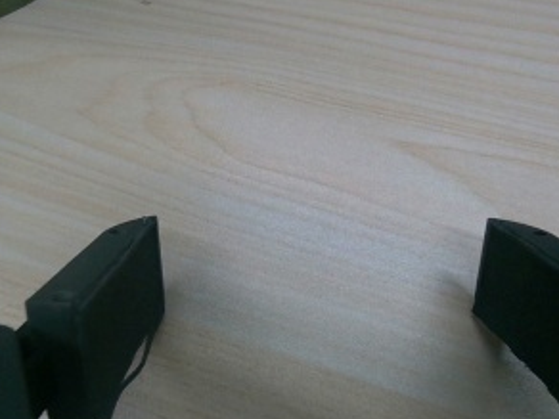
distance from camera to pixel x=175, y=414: 9.1cm
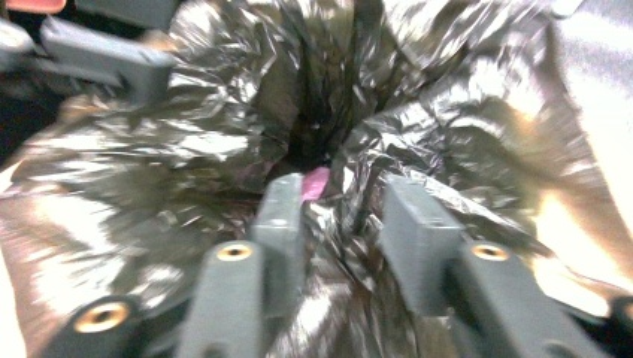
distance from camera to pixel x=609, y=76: 113.7cm
